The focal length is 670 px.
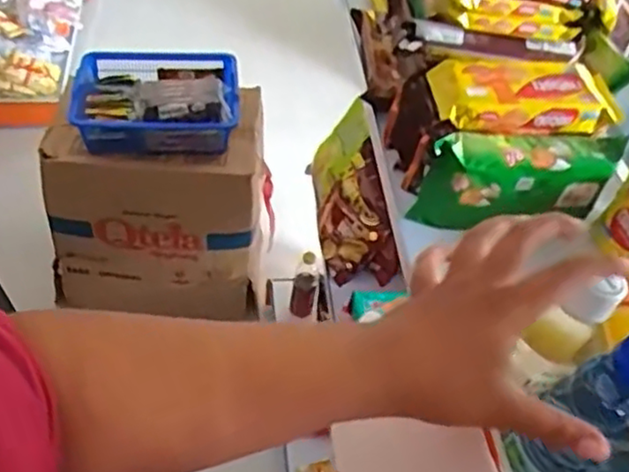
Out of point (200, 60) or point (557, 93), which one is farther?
point (200, 60)

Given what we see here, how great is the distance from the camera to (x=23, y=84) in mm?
2099

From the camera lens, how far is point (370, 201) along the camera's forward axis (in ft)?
3.591

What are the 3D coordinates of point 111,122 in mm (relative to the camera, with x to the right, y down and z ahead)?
(-408, -227, 1318)

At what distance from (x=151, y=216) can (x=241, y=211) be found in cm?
19.9

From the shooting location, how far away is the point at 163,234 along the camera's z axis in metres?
1.452

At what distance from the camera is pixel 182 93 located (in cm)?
130.8

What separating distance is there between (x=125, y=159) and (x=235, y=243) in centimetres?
30.0

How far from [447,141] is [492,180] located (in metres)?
0.063

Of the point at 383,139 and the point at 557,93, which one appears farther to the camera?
the point at 383,139

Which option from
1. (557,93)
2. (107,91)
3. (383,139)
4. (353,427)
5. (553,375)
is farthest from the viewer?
(107,91)

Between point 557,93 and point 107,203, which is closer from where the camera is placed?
point 557,93

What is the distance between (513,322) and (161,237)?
3.815ft

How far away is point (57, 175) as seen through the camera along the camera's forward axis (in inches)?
54.42

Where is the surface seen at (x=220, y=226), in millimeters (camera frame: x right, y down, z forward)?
(-207, -20, 1440)

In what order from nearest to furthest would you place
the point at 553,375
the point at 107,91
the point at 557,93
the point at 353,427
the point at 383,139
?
the point at 553,375 < the point at 353,427 < the point at 557,93 < the point at 383,139 < the point at 107,91

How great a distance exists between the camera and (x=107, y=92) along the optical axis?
1.370m

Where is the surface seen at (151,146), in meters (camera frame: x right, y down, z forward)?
(-0.335, -0.181, 1.351)

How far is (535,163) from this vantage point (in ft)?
2.291

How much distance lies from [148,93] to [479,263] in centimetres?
103.3

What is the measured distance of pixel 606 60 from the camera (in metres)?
0.846

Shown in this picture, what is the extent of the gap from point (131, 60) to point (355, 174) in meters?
0.636

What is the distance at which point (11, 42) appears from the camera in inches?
86.87
